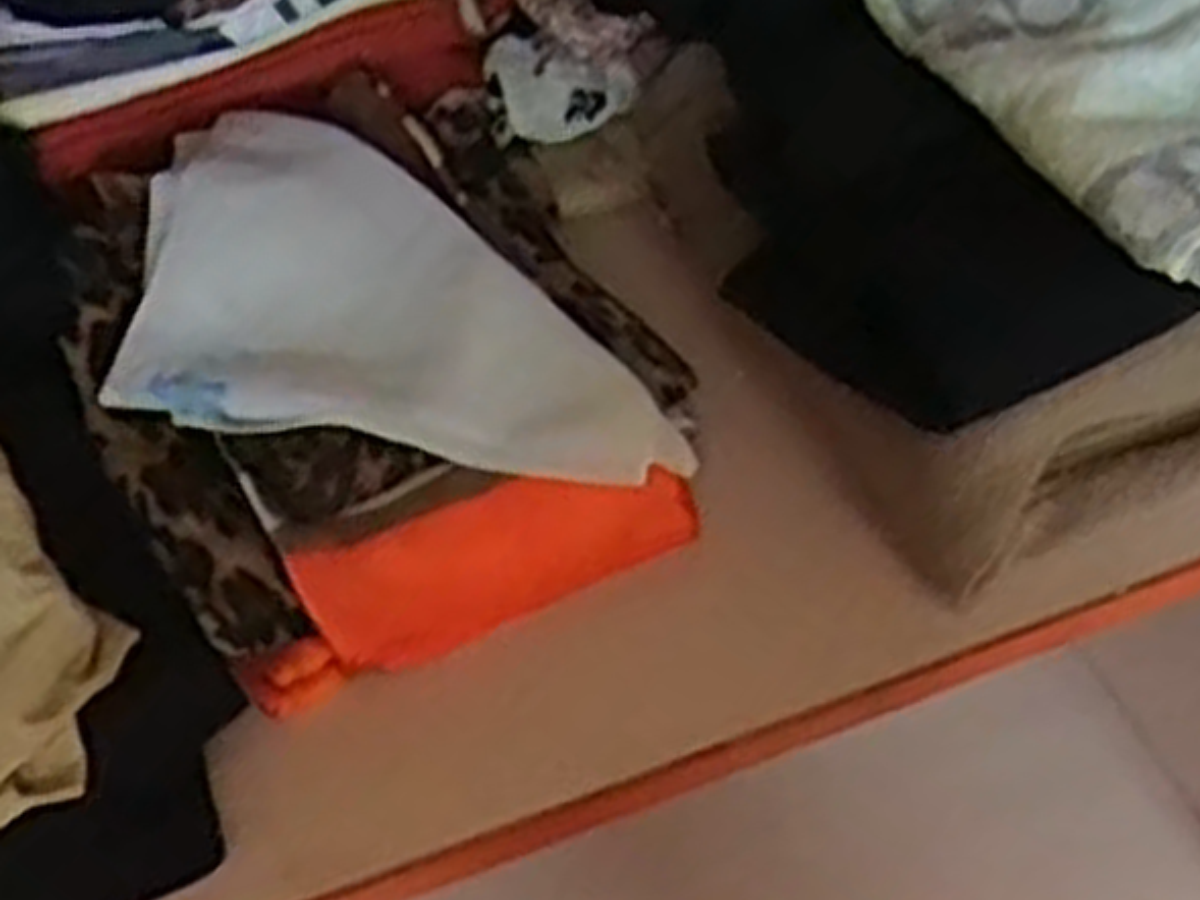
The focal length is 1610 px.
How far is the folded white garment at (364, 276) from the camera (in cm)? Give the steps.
Opposite edges: (106, 377), (699, 466)
Physical span ≈ 25.7 cm
Apparent span = √((699 − 106)² + (466 − 377)²) = 600 px
Depth = focal length × physical span / apparent span = 1610 × 25.7 / 600 = 69.0 cm
